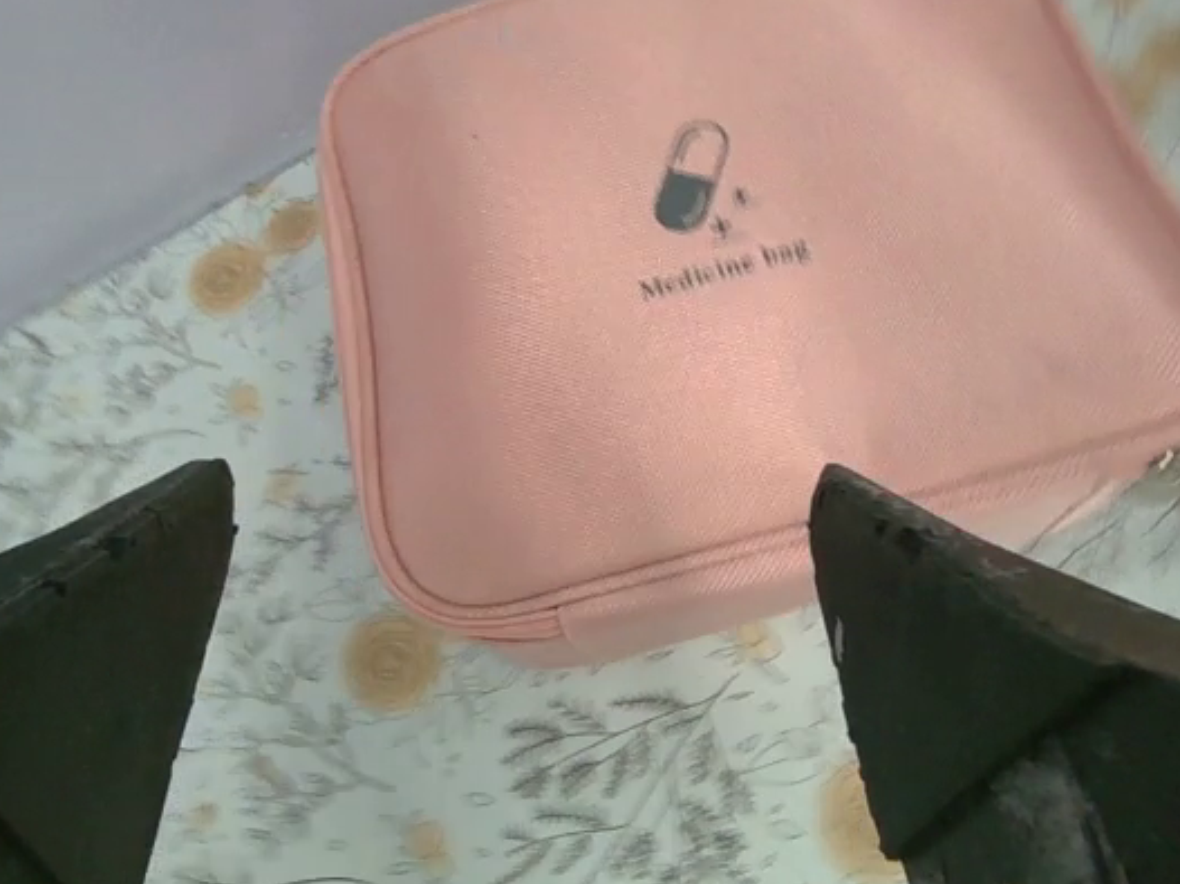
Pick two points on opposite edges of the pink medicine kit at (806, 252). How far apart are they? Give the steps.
True size ≈ 24.9 cm
Edge pixels: (346, 409), (1137, 141)
Apparent size = sqrt((1137 - 346)^2 + (409 - 141)^2) = 835 px
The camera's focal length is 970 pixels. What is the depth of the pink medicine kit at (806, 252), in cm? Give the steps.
Depth = focal length * true size / apparent size = 970 * 24.9 / 835 = 28.9 cm
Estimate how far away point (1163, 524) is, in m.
0.322
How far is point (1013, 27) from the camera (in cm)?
29.8
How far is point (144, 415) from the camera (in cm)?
44.6
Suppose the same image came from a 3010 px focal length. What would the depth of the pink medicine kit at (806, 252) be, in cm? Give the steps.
Depth = focal length * true size / apparent size = 3010 * 24.9 / 835 = 89.8 cm
